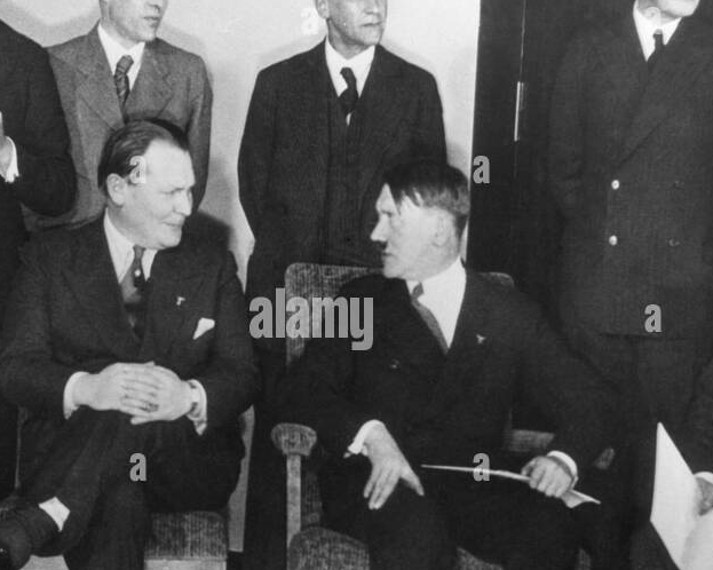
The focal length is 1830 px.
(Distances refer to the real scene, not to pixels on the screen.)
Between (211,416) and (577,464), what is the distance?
2.48ft

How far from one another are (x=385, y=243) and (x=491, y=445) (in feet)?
1.61

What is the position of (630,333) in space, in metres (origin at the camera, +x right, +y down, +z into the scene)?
(0.59, 0.10, 3.94)

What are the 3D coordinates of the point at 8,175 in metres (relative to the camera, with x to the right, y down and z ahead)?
(-0.72, -0.23, 3.80)

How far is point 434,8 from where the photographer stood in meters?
3.94

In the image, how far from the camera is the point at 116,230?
3.81 meters

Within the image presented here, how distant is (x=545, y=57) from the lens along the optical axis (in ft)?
13.0

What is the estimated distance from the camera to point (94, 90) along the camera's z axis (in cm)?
388

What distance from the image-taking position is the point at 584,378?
3.82 meters

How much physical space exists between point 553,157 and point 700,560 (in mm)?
945

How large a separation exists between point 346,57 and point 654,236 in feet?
2.51

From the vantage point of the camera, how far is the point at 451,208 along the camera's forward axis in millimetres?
3868

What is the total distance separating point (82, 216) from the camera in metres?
3.90

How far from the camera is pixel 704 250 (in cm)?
391

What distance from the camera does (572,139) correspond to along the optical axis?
401 centimetres

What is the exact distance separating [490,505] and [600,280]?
59 centimetres

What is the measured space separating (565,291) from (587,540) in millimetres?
574

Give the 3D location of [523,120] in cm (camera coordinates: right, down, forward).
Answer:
(36, -36, 403)
